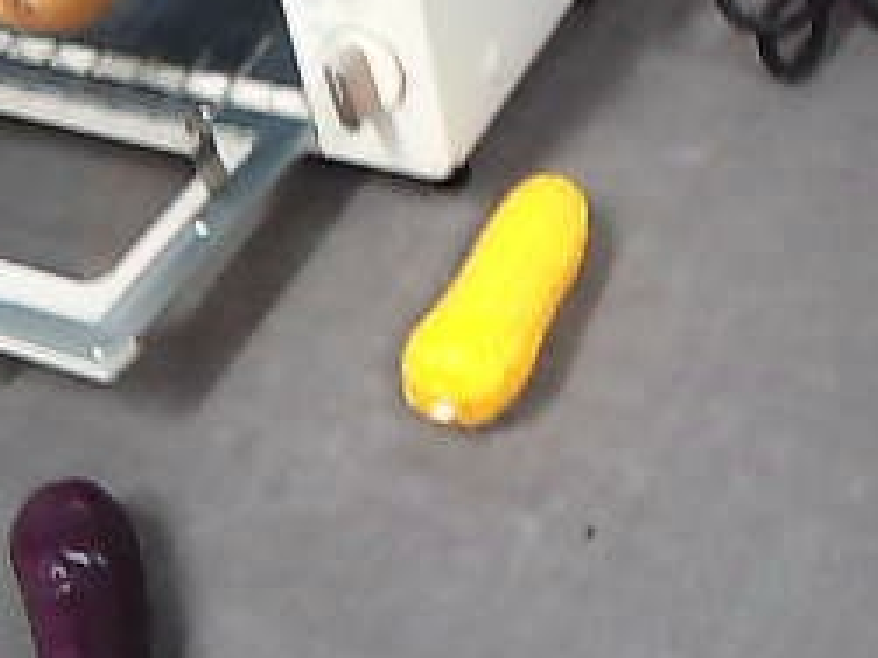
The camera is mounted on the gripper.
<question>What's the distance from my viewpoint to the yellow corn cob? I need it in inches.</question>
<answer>23.0in.</answer>
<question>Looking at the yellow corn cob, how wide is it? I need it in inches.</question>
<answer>1.6in.</answer>
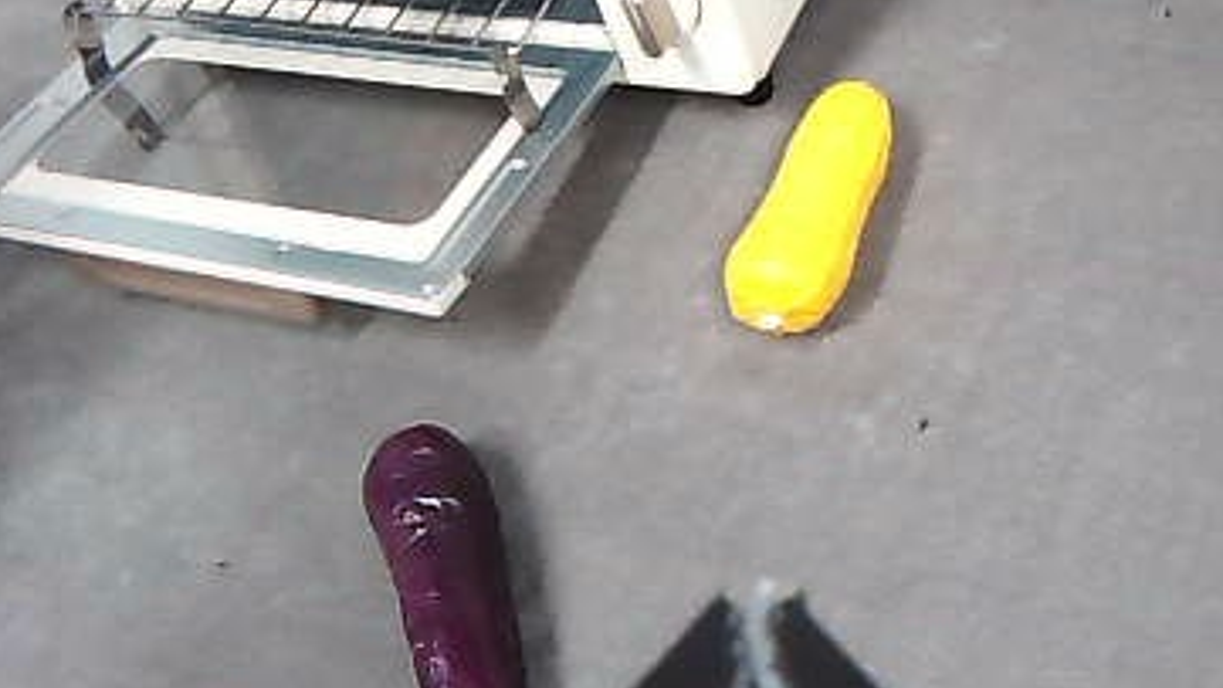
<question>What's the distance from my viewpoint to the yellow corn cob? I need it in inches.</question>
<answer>22.9in.</answer>
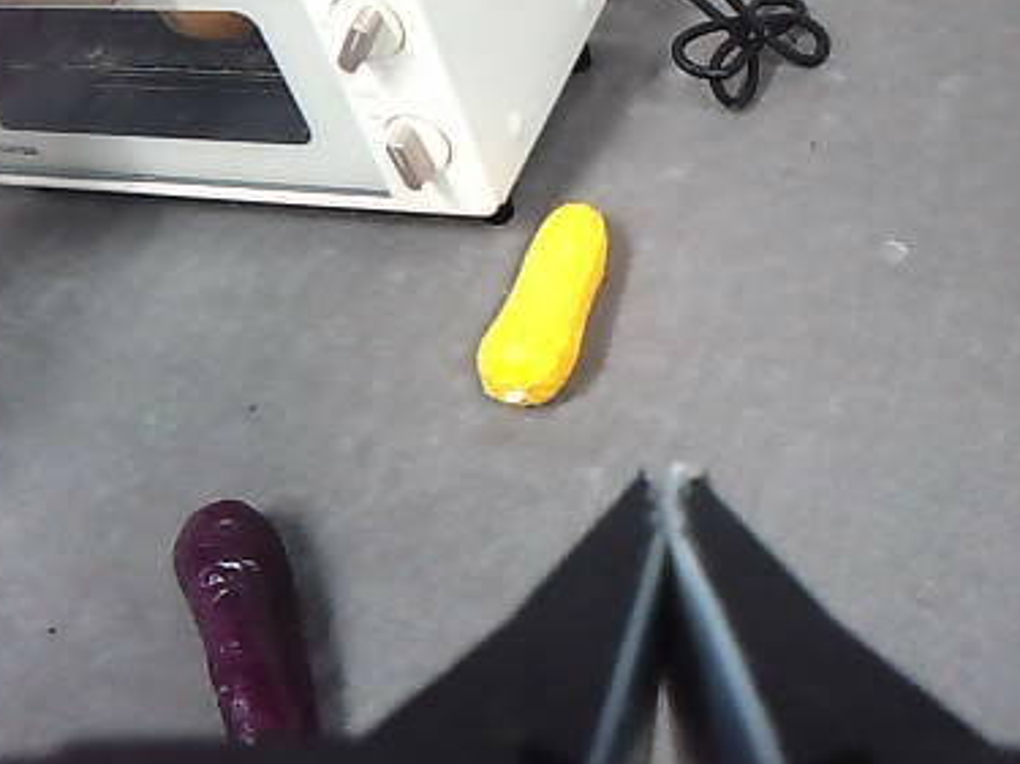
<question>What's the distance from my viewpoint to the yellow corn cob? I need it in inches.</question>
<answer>23.2in.</answer>
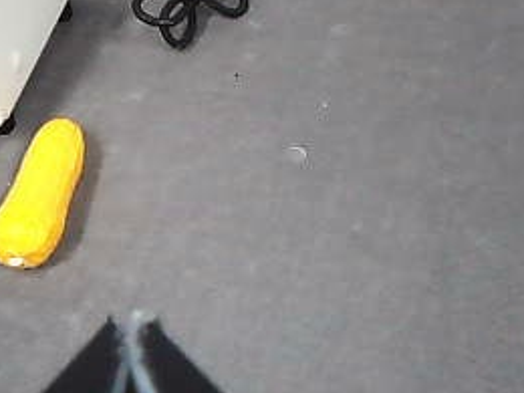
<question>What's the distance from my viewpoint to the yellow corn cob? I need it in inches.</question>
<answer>23.1in.</answer>
